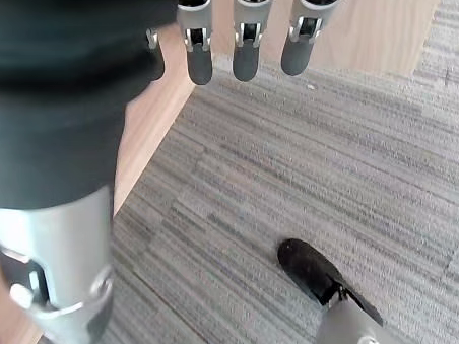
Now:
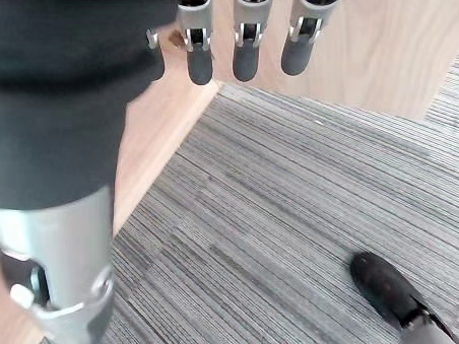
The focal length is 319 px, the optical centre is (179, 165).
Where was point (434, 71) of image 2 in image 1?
[417, 24]
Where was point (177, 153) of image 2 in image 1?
[173, 129]
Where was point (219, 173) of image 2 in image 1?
[214, 145]
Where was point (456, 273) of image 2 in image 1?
[447, 225]
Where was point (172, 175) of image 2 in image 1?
[168, 150]
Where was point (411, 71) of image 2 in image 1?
[395, 25]
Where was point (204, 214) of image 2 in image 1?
[201, 185]
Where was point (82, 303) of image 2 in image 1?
on the gripper
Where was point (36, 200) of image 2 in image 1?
on the gripper
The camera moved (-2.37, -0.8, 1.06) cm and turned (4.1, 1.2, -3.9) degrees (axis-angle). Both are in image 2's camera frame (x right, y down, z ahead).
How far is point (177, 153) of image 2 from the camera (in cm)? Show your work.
In image 1: (173, 129)
Lens distortion: small
With the camera's turn undone = (173, 129) rotated by (-4.1, -1.2, 3.9) degrees = (168, 151)
Shift in x = 168 - 177 = -9 px, too small to triangulate
Depth by eye ≈ 72.0 cm
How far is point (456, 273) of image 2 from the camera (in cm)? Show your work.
In image 1: (447, 225)
Lens distortion: small
With the camera's turn undone = (447, 225) rotated by (-4.1, -1.2, 3.9) degrees = (435, 266)
Shift in x = 435 - 456 = -21 px
Pixels from centre = 435 - 179 = 256 px
Depth = (focal length * move right - pixels from centre * move ahead) / shift = (319 * (-2.37) - 256 * 1.06) / (-21) = (-756.03 - 271.36) / (-21) = -1027.39 / (-21) = 48.9 cm
